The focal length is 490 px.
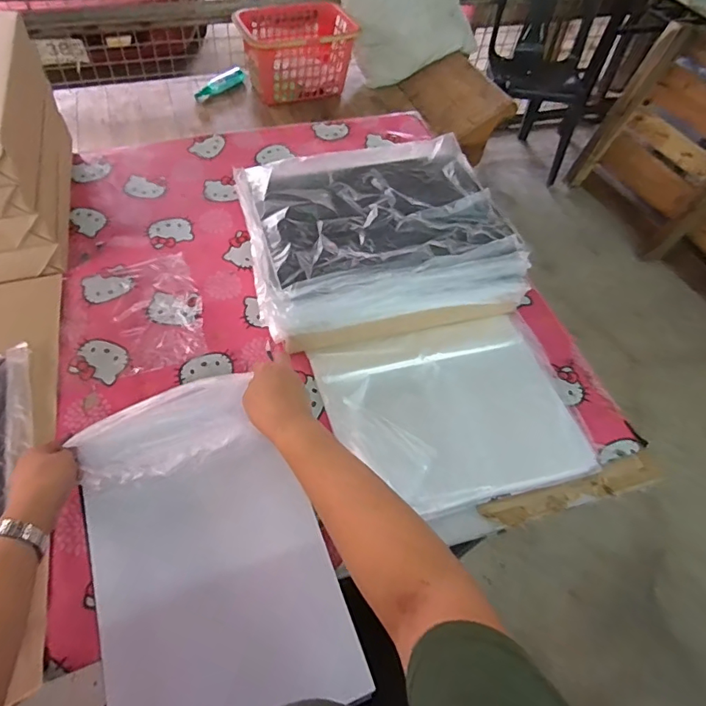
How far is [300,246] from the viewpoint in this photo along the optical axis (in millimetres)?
702

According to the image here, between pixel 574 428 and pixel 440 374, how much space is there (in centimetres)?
19.3

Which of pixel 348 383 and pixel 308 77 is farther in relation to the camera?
pixel 308 77

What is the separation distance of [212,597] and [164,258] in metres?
0.529

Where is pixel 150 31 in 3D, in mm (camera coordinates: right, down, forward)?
(-714, -1131, 1615)

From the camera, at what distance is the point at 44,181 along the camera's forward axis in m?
0.746

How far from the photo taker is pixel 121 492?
547mm

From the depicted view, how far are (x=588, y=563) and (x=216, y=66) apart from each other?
2.017 m

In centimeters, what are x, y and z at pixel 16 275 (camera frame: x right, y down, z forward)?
(-54.4, -12.5, 74.2)

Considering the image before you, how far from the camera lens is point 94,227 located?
0.845 m

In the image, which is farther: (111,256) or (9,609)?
(111,256)

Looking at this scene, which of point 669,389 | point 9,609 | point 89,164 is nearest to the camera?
point 9,609

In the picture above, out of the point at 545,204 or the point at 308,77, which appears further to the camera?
the point at 545,204

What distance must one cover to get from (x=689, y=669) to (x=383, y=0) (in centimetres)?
212.1

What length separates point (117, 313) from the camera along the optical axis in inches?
29.81

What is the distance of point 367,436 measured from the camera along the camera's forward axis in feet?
2.185

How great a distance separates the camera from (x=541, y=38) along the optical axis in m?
1.962

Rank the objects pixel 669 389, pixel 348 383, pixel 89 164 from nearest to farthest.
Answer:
pixel 348 383 → pixel 89 164 → pixel 669 389

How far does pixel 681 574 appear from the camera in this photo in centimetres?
135.4

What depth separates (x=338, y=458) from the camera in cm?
47.7

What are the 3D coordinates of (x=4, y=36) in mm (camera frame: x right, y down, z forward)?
(-534, -484, 688)

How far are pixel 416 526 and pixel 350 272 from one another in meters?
0.372

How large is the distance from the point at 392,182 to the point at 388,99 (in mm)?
1149
